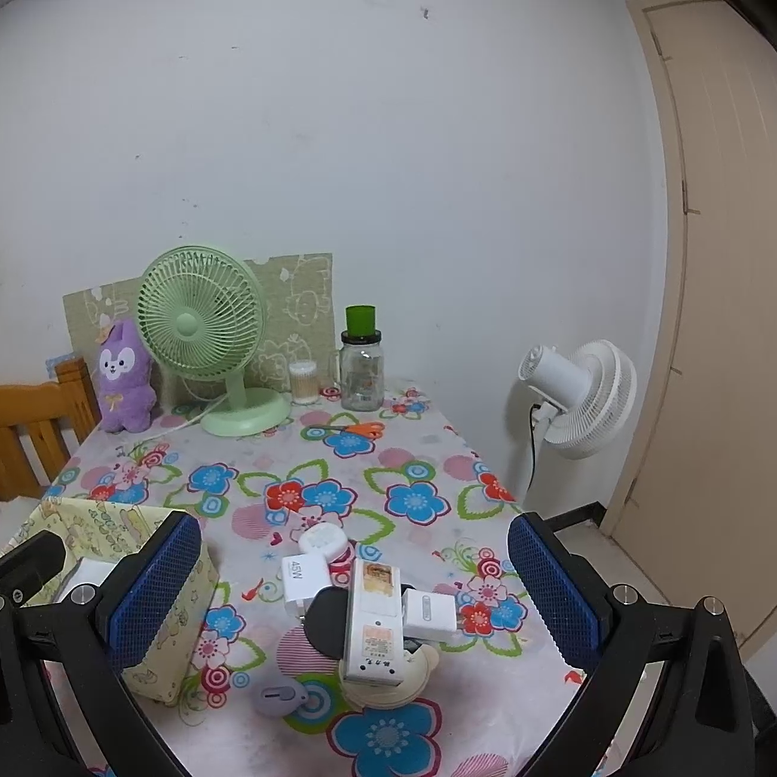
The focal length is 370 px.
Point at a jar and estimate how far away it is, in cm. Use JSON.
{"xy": [362, 377], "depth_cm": 65.8}
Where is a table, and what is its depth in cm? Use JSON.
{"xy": [418, 443], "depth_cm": 57.9}
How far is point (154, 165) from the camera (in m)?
0.529
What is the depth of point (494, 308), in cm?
80.0
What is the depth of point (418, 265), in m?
0.728
